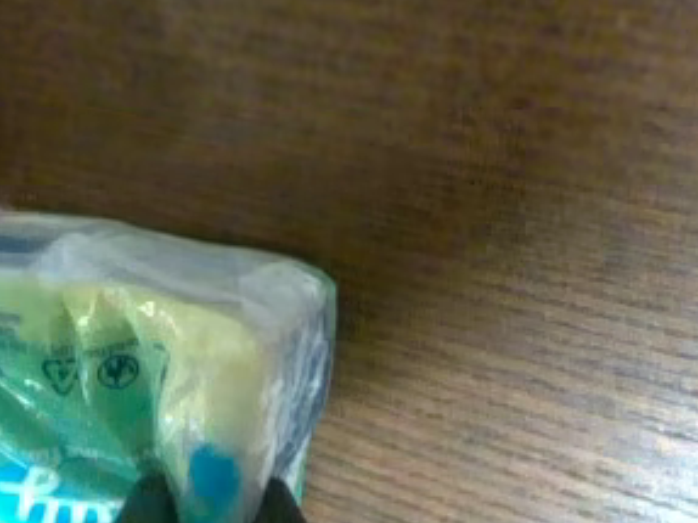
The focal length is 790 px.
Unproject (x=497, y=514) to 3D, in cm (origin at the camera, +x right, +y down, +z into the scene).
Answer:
(1.8, 3.1, 10.3)

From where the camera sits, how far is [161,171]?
0.10 metres

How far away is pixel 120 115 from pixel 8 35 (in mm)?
19

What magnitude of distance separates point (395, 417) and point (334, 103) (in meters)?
0.04

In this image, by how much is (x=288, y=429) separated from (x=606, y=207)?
0.04 m

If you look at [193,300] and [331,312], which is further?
[331,312]

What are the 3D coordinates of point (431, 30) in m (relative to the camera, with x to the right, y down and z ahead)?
(0.008, -0.024, 0.085)

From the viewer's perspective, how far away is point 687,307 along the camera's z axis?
3.51 inches

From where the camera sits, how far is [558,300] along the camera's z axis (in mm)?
92

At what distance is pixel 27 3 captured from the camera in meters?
0.10

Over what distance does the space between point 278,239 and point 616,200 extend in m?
0.04

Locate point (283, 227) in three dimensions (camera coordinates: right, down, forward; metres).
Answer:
(-0.008, -0.004, 0.097)

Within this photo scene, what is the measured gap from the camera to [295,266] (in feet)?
0.31

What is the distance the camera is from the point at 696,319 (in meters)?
0.09

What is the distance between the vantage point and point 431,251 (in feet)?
0.31

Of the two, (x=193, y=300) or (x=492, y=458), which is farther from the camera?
(x=492, y=458)

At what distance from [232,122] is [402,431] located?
0.04 meters

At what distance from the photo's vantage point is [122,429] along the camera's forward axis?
8.0cm

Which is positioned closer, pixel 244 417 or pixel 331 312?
pixel 244 417

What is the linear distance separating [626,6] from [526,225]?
0.94 inches

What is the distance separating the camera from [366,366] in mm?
101
